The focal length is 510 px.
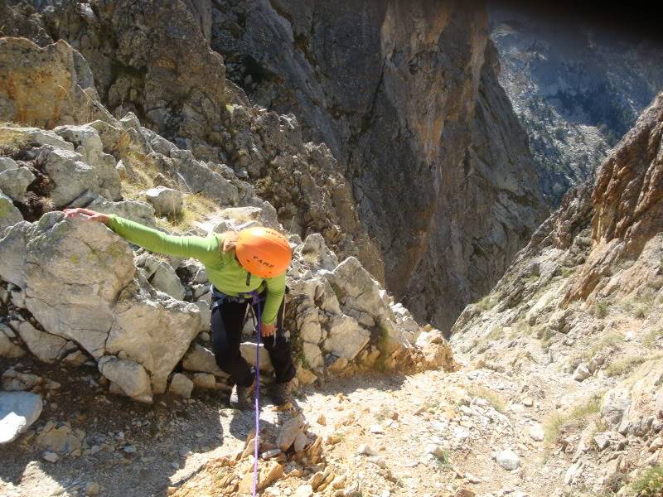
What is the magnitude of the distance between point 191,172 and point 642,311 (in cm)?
975

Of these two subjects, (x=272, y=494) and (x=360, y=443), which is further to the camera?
(x=360, y=443)

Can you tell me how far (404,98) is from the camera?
36406mm

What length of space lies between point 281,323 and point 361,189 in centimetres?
2787

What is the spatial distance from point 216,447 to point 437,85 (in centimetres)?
4064

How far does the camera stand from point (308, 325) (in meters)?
6.96

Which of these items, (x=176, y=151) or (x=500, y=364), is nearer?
(x=500, y=364)

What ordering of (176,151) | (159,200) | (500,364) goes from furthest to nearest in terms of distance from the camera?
(176,151), (500,364), (159,200)

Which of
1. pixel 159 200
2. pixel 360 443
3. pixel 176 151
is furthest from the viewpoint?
pixel 176 151

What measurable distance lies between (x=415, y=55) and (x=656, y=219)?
3165cm

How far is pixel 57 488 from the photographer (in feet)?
13.1

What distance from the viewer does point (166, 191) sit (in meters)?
7.23

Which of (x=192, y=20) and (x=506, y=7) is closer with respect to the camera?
(x=192, y=20)

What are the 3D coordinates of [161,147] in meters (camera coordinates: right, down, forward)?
(-4.10, -2.43, 12.40)

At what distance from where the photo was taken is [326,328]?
7293 mm

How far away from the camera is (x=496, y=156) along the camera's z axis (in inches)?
2288

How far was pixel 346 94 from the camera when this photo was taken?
3356 cm

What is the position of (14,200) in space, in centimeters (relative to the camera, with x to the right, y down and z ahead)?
(-317, -48, 514)

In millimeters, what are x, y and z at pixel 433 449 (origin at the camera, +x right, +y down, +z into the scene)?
(1026, 2014, 5156)

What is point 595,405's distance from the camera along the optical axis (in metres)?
5.91

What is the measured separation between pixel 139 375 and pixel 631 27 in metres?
52.7

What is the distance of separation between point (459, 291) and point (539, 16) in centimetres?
4795

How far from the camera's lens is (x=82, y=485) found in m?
4.08
